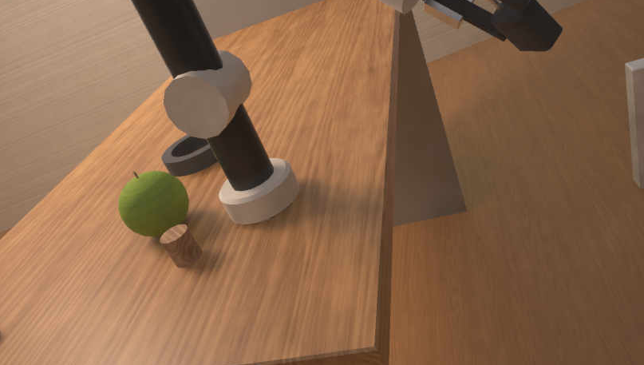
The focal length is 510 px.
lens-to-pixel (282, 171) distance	547 millimetres
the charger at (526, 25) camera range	395 millimetres
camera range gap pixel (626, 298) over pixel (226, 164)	763 millimetres
